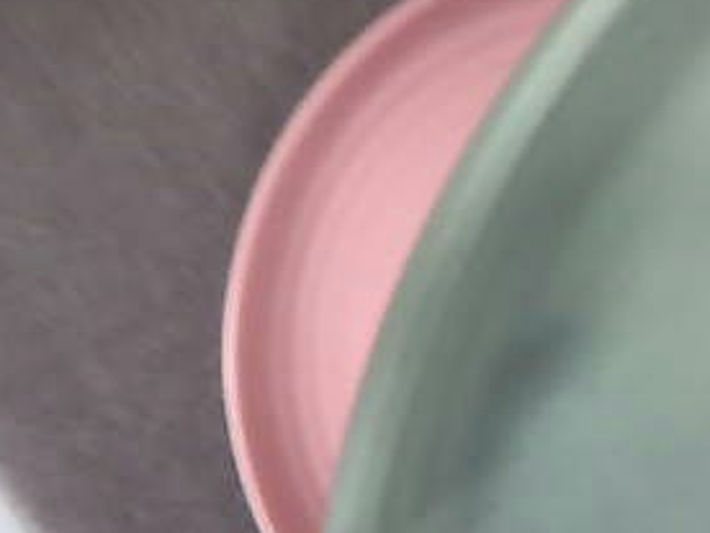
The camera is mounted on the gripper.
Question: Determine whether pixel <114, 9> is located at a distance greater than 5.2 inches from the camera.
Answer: yes

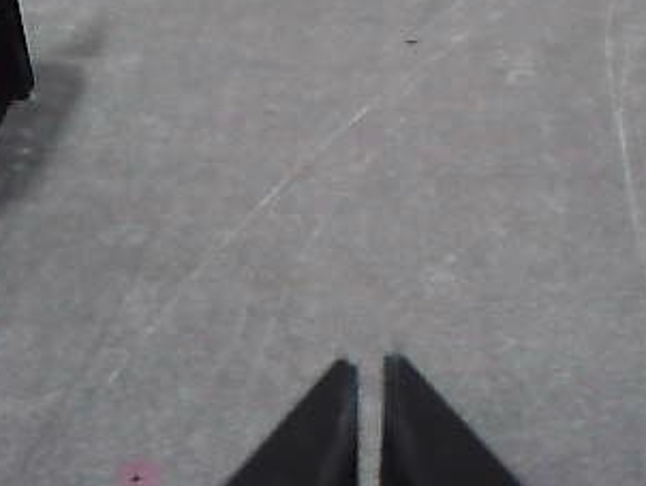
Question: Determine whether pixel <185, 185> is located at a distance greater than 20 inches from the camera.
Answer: no

